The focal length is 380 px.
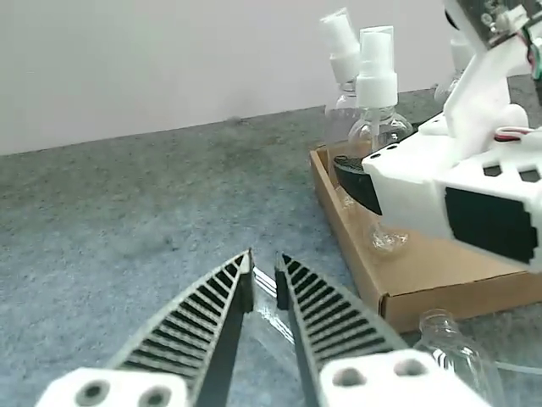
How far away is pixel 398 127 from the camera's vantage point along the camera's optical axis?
0.744 feet

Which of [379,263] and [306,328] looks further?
[379,263]

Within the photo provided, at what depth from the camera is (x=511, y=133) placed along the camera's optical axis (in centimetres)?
15.5

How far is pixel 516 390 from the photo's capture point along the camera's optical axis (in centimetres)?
19.4

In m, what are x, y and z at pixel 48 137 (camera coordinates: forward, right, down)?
(0.466, -0.270, -0.080)

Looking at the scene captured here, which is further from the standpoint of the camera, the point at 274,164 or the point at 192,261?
the point at 274,164

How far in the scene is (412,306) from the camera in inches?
8.14

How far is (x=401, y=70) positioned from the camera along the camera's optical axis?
0.441 m

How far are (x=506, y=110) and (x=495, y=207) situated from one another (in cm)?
5.6

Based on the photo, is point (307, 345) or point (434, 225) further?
point (434, 225)

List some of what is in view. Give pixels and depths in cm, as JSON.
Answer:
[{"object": "pale wall", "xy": [169, 60], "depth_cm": 41.8}]

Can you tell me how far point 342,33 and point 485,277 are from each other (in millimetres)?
163

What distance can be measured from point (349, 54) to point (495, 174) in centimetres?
13.6

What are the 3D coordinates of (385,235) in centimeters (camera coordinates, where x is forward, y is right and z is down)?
(28.4, 8.5, 2.3)

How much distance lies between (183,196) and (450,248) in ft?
0.752

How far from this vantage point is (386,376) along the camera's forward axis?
0.241 feet

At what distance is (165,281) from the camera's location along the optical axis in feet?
0.924

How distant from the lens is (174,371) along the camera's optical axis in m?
0.081
